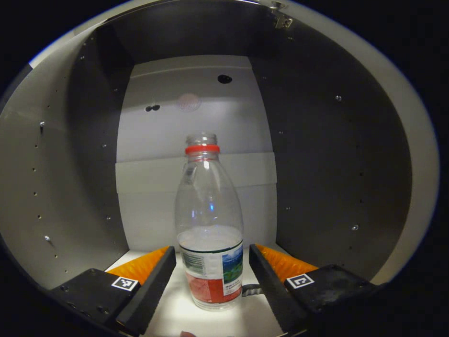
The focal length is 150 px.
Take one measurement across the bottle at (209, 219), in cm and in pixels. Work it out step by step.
Real size: about 5.6 cm
Endpoints: (174, 223), (242, 217)
Size in the image = sqrt((242 - 174)^2 + (223 - 217)^2) = 68 px
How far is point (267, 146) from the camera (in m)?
0.303
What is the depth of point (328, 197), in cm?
14.2
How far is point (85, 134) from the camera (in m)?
0.194
